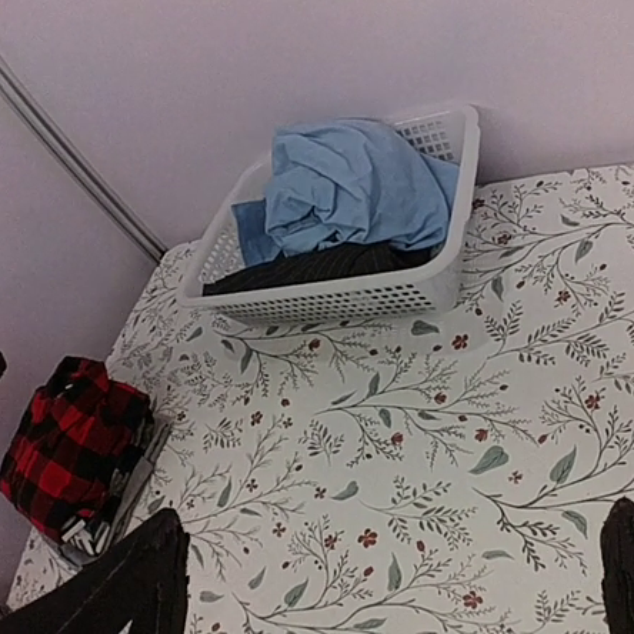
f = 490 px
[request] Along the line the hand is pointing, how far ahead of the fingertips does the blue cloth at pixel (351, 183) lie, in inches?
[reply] About 17.6 in, forward only.
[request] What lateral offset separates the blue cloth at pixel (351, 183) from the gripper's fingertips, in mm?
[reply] 38 mm to the left, roughly.
